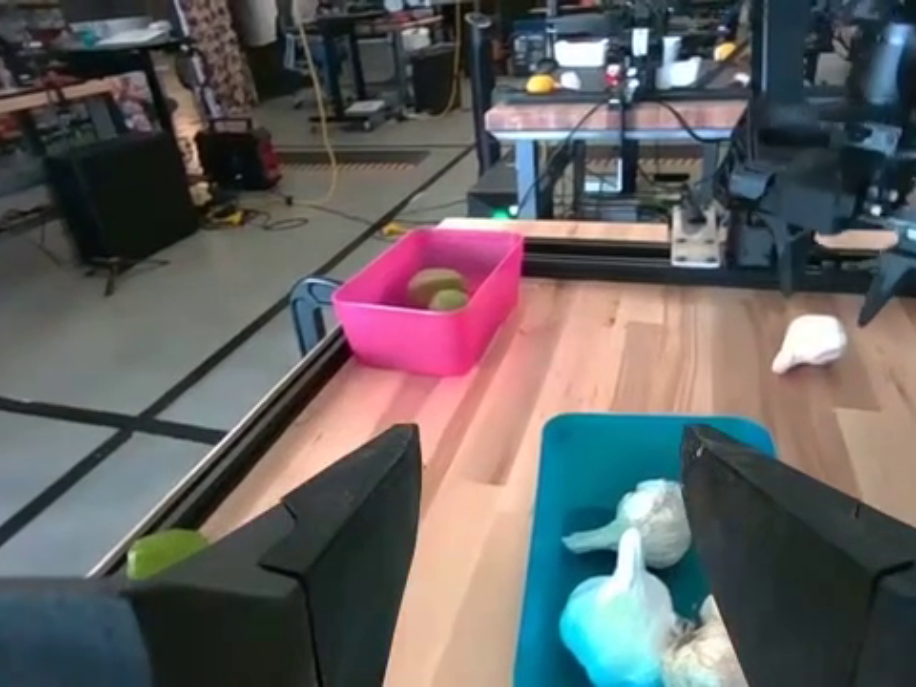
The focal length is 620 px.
How far in front of the tool tip does the teal basket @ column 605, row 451 sit along the approach axis, ignoring sideways offset?
Approx. 0.232 meters
How far in front of the tool tip does the garlic bulb @ column 619, row 619 sit along the approach axis, ignoring sideways offset?
Approx. 0.119 meters
Gripper-to-garlic bulb @ column 619, row 619 alignment offset, please.
0.041 meters right; 0.150 meters down
Left or right of the gripper: the teal basket?
Right
